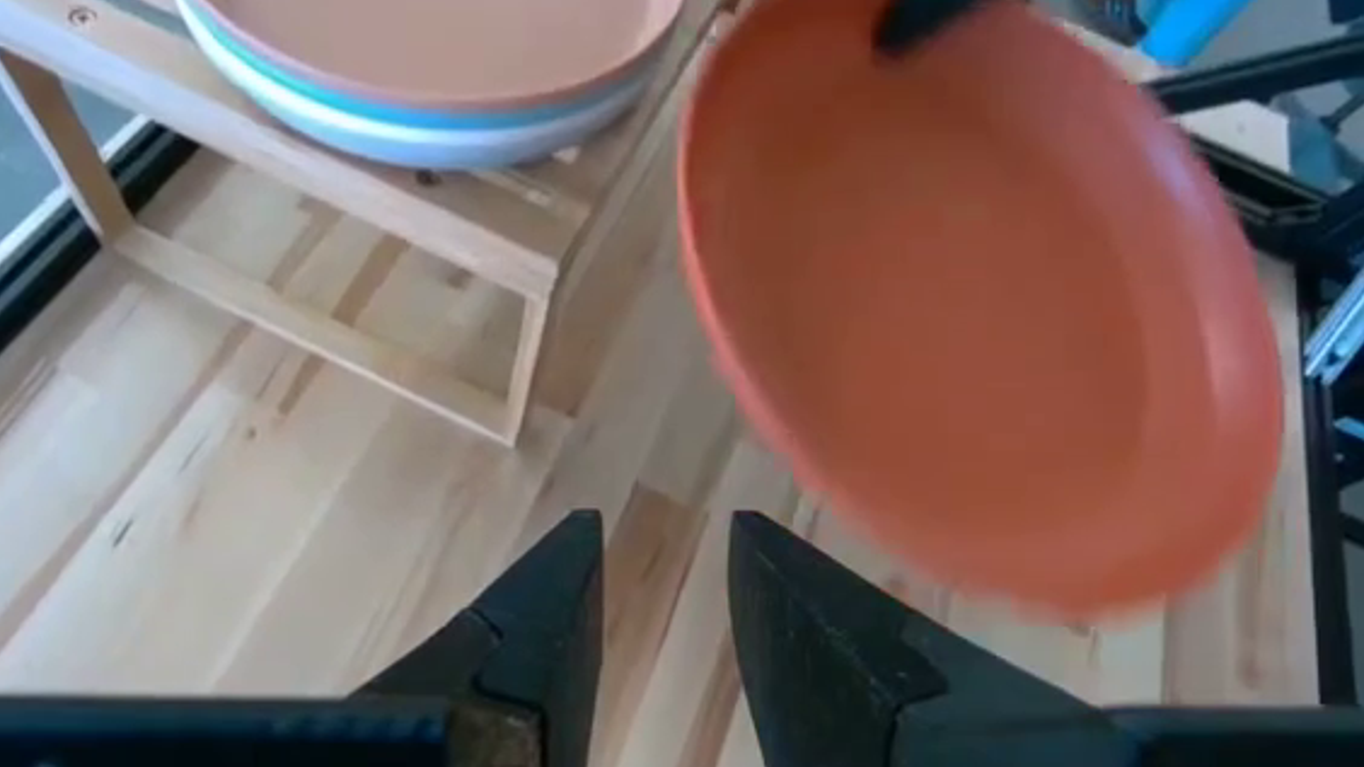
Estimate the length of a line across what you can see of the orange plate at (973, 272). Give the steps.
Actual size ≈ 19.0 cm
Opposite edges: (705, 73), (1258, 515)
Size in pixels = √((1258 - 705)² + (515 - 73)²) = 708 px
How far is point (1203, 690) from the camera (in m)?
0.429
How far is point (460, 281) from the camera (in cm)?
46.1
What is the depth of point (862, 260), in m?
0.238
